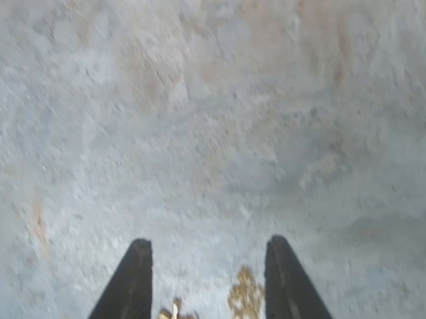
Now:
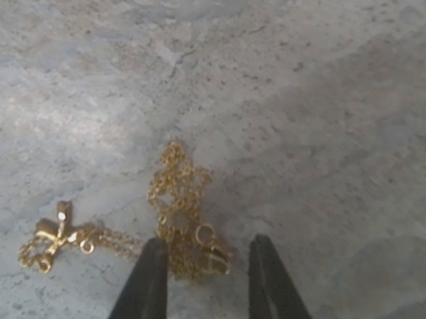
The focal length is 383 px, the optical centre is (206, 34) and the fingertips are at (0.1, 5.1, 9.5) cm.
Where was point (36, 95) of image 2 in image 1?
[170, 227]
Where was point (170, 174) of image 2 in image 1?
[241, 287]
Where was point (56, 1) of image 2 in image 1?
[188, 175]
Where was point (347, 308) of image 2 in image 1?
out of view
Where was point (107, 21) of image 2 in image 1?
[214, 189]
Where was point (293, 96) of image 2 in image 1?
[315, 246]
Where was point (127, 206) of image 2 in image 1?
[214, 306]
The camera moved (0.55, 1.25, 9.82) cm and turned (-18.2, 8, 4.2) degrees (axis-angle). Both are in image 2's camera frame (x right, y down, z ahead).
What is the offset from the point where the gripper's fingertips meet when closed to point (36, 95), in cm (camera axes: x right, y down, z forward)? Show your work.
Match in image 1: (170, 227)
Lens distortion: small
Corrected for the turn = (170, 227) rotated by (18.2, -8, -4.2) degrees = (130, 97)
Parallax in x = 130 - 36 = 94 px
Pixels from centre = 130 - 206 = -76 px
Depth = (focal length * move right - pixels from centre * move ahead) / parallax = (383 * 0.55 - (-76) * 9.82) / 94 = (210.65 - (-746.32)) / 94 = 956.97 / 94 = 10.2 cm
Right of the camera = (x - centre x) * depth / focal length = (36 - 206) * 10.2 / 383 = -4.5 cm
Down from the camera = (y - centre y) * depth / focal length = (95 - 34) * 10.2 / 383 = 1.6 cm
Offset = (right, down, depth) - fingertips = (-4.5, 1.6, 10.2) - (0.1, 5.1, 9.5) = (-4.6, -3.5, 0.7) cm
Between the fingers? no
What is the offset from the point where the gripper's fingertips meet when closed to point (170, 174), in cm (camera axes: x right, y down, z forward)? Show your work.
Match in image 1: (241, 287)
Lens distortion: small, but non-square pixels can throw off triangulation
Depth: about 10.1 cm
Right of the camera: about -1.0 cm
Down from the camera: about 3.4 cm
Offset = (right, down, depth) - fingertips = (-1.0, 3.4, 10.1) - (0.1, 5.1, 9.5) = (-1.1, -1.7, 0.6) cm
Between the fingers? maybe
